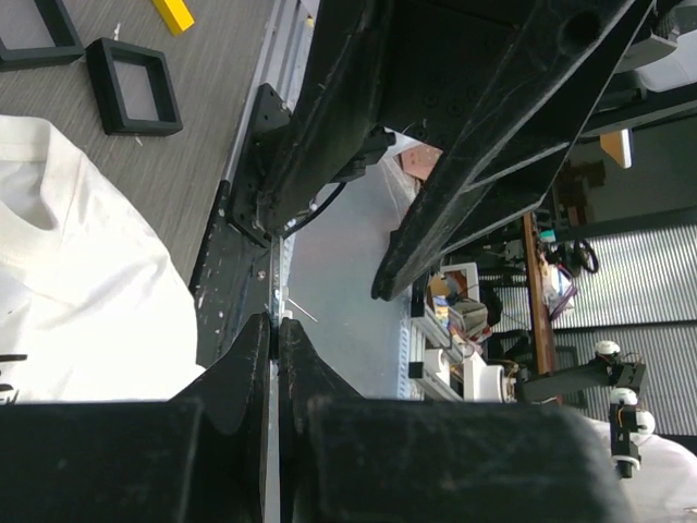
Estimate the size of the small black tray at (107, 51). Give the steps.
Physical size ≈ 7.3 cm
Opposite edges: (121, 43), (144, 134)
Size in pixels = √((144 - 121)² + (134 - 43)²) = 94 px
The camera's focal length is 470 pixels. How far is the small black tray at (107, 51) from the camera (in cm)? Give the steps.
Depth = focal length · physical size / size in pixels = 470 · 7.3 / 94 = 36.5 cm
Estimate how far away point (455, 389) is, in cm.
95.7
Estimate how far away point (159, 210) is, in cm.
40.6
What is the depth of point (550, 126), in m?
0.15
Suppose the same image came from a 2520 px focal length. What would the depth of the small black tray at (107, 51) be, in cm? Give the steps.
Depth = focal length · physical size / size in pixels = 2520 · 7.3 / 94 = 195.7 cm
